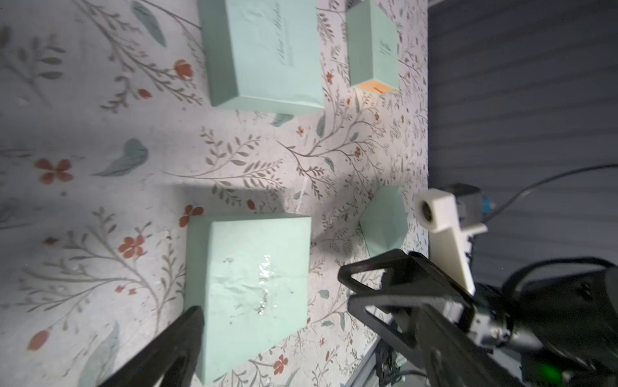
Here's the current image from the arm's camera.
| horizontal and vertical TCP correction for the mint-green cardboard jewelry box at (258,35) (cm; count left and up as positive) | [+3.4, +11.1] |
| the mint-green cardboard jewelry box at (258,35) along-axis offset from fingertips (cm) | 11.6 |
